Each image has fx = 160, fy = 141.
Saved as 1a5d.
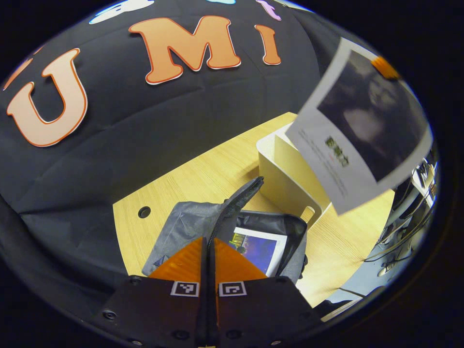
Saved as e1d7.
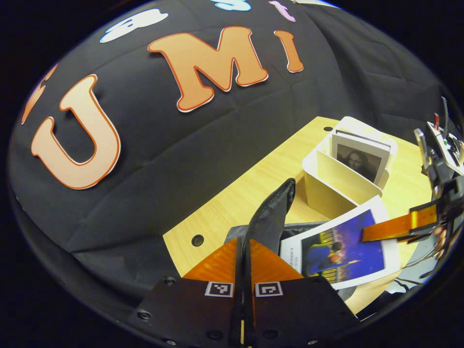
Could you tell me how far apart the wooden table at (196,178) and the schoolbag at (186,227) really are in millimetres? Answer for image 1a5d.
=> about 263 millimetres
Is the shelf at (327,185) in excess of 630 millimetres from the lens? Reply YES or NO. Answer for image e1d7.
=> NO
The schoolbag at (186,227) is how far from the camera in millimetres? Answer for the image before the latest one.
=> about 428 millimetres
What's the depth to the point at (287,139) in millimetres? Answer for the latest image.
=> about 836 millimetres
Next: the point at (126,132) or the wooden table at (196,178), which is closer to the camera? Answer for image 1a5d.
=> the point at (126,132)
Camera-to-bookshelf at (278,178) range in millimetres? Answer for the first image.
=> about 405 millimetres
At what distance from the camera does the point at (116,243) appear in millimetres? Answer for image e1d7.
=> about 472 millimetres
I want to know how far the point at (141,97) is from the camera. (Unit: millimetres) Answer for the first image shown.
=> about 376 millimetres
